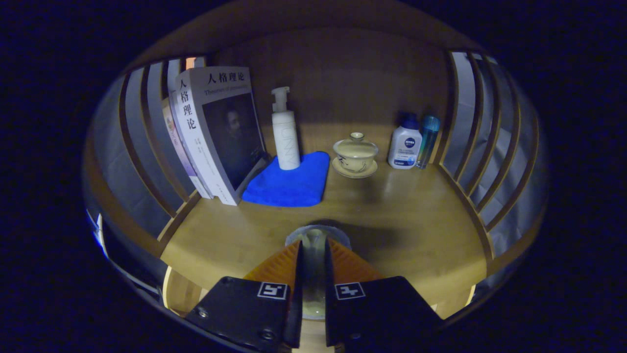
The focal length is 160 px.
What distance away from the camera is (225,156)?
0.21 meters

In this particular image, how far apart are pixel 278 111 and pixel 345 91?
130mm

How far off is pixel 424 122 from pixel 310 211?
0.978 feet

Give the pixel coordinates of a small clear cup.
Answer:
(317, 245)

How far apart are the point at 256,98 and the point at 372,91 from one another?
228 millimetres

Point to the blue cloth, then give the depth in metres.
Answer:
(291, 184), 0.254 metres

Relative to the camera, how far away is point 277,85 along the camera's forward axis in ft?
0.80

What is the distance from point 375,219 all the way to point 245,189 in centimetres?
22.9

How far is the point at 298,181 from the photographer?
0.26 meters

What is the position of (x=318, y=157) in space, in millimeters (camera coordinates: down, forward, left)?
(-54, 334, -1)

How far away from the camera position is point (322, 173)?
0.932ft

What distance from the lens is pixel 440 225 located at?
6.99 inches

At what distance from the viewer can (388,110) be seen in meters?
0.26

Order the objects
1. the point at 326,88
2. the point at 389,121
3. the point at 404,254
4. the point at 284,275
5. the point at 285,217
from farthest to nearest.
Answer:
1. the point at 389,121
2. the point at 326,88
3. the point at 285,217
4. the point at 404,254
5. the point at 284,275

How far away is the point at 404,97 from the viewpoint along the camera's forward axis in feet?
0.77

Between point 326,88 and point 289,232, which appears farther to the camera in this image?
point 326,88

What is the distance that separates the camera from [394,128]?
0.932 ft

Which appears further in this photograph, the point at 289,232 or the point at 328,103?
the point at 328,103

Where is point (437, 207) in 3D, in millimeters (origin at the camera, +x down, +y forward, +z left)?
(56, 208, -205)

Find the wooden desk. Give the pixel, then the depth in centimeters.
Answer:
(406, 220), 19.8 centimeters
